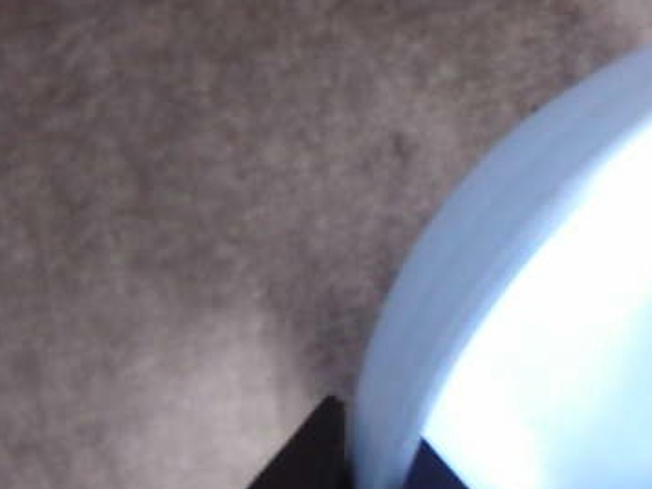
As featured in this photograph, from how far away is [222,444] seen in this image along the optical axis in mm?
148

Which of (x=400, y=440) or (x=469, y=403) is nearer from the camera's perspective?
(x=400, y=440)

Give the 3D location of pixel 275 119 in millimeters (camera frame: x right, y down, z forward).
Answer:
(-8, -21, 138)

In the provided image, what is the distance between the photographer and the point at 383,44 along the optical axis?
0.140 meters

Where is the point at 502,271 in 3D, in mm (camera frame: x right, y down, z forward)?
(17, 3, 79)

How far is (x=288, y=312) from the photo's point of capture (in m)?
0.146

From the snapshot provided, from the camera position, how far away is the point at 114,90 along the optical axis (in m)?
0.128

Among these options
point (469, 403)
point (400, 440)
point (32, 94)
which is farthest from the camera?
point (469, 403)

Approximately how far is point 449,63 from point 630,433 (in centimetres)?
7.6

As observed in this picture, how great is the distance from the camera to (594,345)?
151 millimetres

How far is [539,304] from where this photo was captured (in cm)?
14.7

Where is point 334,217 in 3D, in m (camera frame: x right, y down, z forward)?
(0.001, -0.005, 0.145)

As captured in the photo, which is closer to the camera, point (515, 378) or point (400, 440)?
point (400, 440)

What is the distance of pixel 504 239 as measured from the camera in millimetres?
81

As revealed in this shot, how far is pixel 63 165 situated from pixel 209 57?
28mm

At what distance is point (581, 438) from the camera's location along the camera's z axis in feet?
0.504

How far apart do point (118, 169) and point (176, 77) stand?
1.7 centimetres

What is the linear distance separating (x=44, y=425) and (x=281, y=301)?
0.043 metres

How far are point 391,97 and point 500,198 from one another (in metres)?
0.054

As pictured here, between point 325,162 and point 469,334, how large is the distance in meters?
0.067

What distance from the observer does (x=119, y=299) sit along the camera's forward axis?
0.447 ft

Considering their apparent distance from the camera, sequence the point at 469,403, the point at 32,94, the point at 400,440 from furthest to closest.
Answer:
the point at 469,403
the point at 32,94
the point at 400,440
